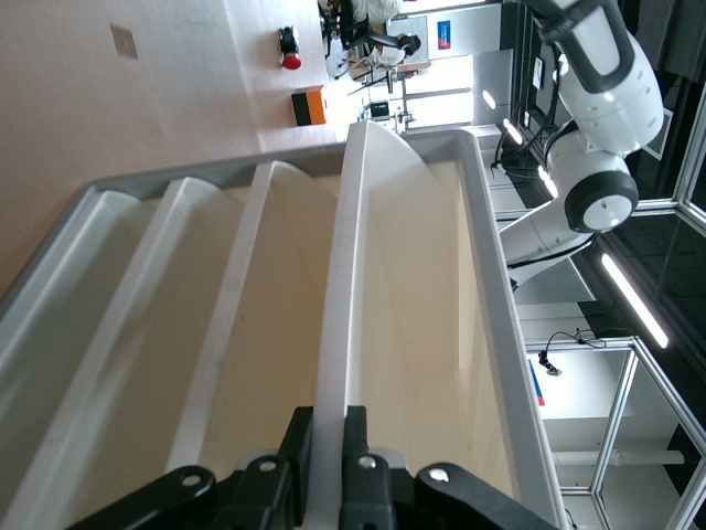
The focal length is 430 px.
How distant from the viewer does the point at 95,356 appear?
0.216 meters

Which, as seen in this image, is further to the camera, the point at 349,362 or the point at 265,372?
the point at 265,372

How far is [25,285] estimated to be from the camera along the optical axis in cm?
26.1

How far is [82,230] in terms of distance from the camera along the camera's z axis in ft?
0.953

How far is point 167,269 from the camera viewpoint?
0.883ft

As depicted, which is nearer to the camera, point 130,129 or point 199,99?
point 130,129

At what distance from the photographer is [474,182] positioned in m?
0.245

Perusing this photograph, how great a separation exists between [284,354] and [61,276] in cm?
15.3

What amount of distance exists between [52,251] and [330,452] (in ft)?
0.816

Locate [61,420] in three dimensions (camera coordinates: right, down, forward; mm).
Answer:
(-136, 69, 195)

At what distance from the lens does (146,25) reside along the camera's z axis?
1.357 feet

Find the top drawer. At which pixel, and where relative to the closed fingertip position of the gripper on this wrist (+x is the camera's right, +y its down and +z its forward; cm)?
(341,320), offset (0.5, -4.3, 0.0)

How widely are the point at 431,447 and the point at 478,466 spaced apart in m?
0.064

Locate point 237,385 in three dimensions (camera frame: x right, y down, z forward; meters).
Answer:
(-0.057, 0.056, 0.205)

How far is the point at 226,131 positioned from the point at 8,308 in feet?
1.299

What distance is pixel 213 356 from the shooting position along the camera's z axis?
0.652 ft

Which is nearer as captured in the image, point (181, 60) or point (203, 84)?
point (181, 60)

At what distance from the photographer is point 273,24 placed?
831 mm
